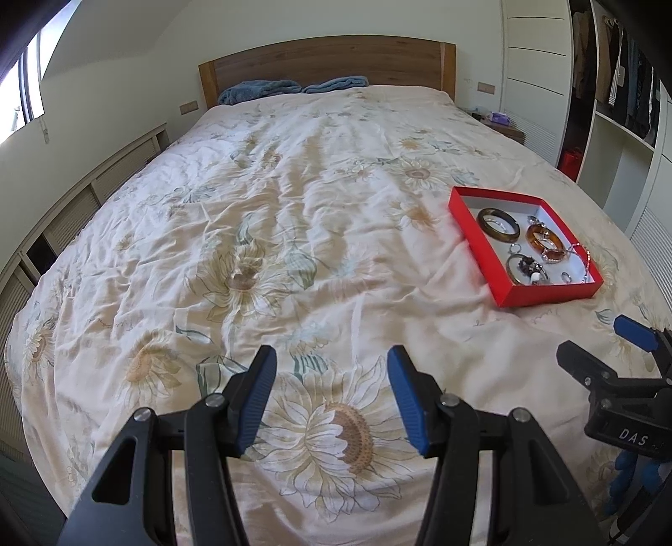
What is the depth separation between the bed at (294,189) and the headboard at (328,63), the farther of the two? A rough figure will do. Write numbers in words. eighty-five centimetres
Does pixel (202,125) or pixel (503,329) sit farther from the camera? pixel (202,125)
Please tell me the depth of pixel (196,355) as seen from the camera. A rough figure will do. Write numbers in words. twenty-one centimetres
